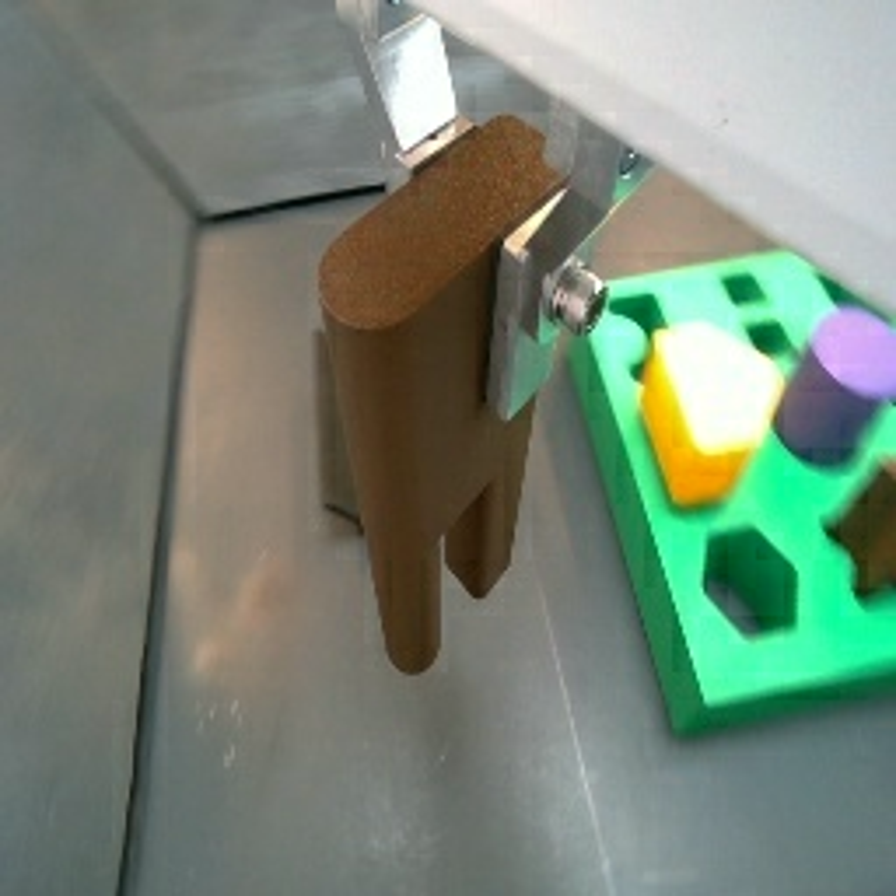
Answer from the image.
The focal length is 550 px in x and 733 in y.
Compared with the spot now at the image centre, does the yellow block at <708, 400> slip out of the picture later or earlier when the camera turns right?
later
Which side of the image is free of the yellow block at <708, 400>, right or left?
left
